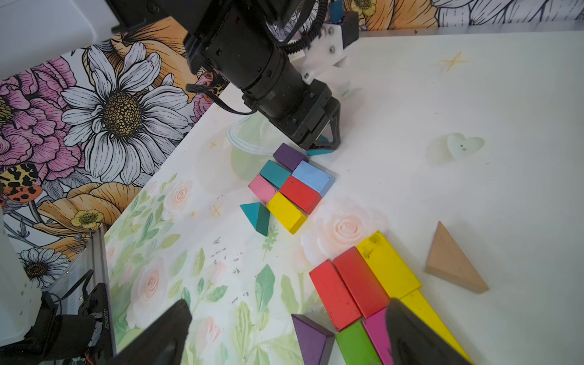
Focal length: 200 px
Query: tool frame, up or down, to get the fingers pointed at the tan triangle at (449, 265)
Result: down
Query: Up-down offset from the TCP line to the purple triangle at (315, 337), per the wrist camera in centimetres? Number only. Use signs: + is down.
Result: +11.1
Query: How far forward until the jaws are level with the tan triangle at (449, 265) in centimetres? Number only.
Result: 6.4
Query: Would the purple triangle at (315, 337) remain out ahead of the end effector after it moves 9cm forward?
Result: Nope.
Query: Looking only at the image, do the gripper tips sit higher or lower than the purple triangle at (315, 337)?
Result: Higher.
